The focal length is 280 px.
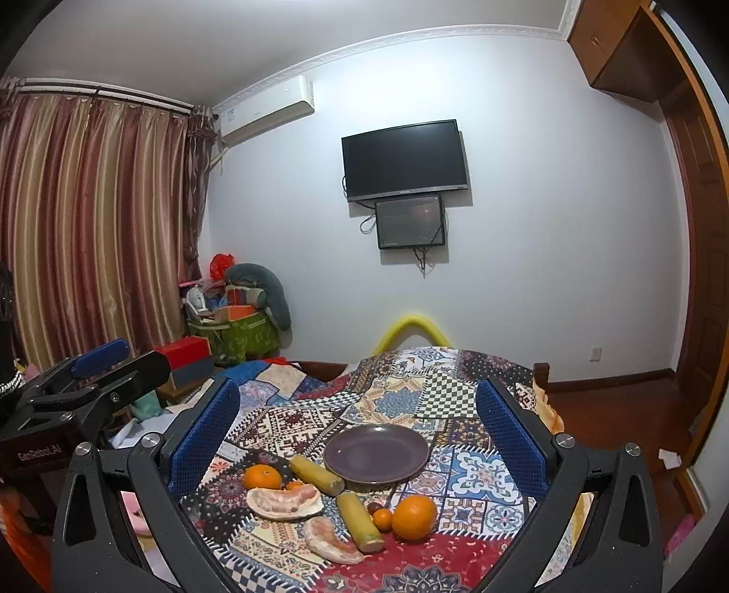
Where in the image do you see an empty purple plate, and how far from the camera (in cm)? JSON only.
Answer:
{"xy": [377, 454], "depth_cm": 48.1}

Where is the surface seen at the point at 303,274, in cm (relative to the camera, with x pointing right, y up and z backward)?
(-36.3, 19.0, -191.8)

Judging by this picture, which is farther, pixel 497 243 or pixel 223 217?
pixel 223 217

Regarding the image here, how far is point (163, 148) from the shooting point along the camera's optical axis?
1604 mm

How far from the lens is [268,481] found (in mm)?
366

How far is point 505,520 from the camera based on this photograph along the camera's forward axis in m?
0.269

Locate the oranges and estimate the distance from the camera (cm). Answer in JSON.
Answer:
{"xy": [262, 477], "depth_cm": 36.9}

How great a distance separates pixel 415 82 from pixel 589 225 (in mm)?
1391

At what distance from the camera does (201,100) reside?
173.0 centimetres

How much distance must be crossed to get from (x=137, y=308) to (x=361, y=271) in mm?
1585

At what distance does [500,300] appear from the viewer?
1496 millimetres

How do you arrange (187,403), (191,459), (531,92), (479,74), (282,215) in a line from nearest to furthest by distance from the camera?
(191,459), (187,403), (531,92), (479,74), (282,215)

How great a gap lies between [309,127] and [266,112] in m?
0.367

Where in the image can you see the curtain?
(91, 227)

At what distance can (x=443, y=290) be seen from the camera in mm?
1607

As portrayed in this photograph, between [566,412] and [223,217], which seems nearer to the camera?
[566,412]

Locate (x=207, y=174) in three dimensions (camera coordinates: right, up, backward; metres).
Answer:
(-1.303, 1.122, -2.047)

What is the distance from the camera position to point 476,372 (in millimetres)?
766

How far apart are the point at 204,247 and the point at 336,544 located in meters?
2.416

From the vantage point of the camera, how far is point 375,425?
56.3 cm
